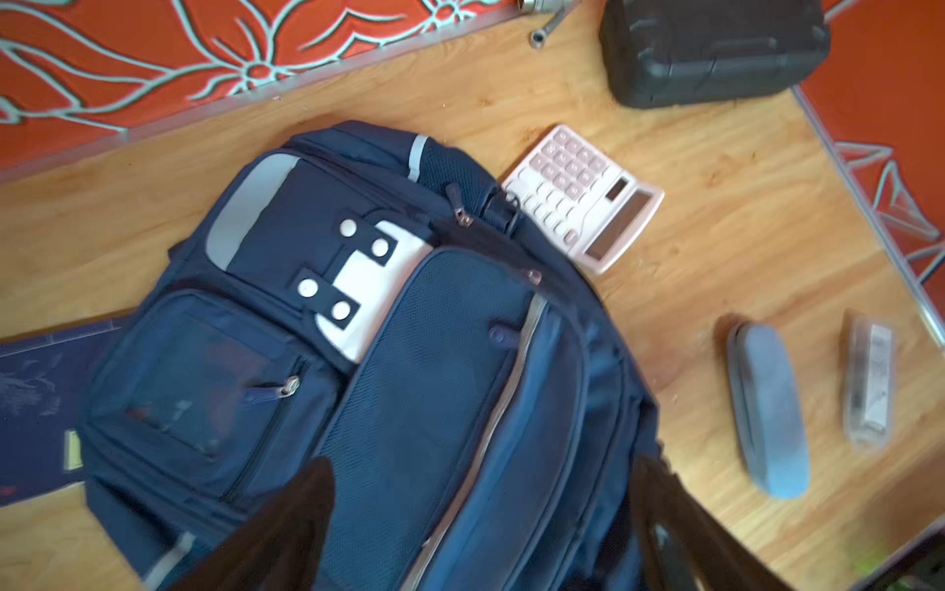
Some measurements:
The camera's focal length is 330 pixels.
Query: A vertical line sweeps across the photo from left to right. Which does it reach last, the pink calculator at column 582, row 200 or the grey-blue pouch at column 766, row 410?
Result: the grey-blue pouch
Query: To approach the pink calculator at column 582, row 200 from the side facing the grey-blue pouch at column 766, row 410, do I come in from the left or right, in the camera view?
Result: right
